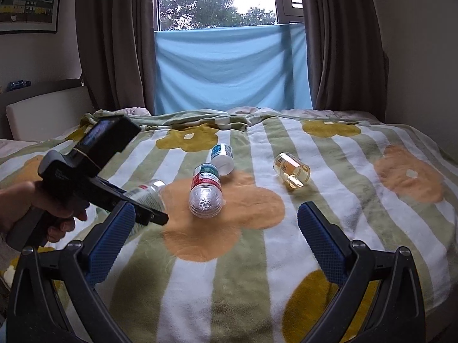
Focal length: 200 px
Input: Set the gripper width for the amber cup near column 292, row 171: how wide is it? Reply in plain English.
Output: Width-wise, the amber cup near column 292, row 171 comes in at 6 cm.
Input: How far off is the striped flower blanket near column 357, row 201 from the amber cup near column 292, row 171? Reply in plain English.
Output: The 3D distance between the amber cup near column 292, row 171 and the striped flower blanket near column 357, row 201 comes to 16 cm.
Input: What's the depth of the striped flower blanket near column 357, row 201 in this frame? Reply in plain English.
Output: Relative to the camera, the striped flower blanket near column 357, row 201 sits at a depth of 30 cm.
Input: Estimate how far from the lens the amber cup near column 292, row 171 is. Reply in plain English.
Output: The amber cup near column 292, row 171 appears at a camera distance of 39 cm.
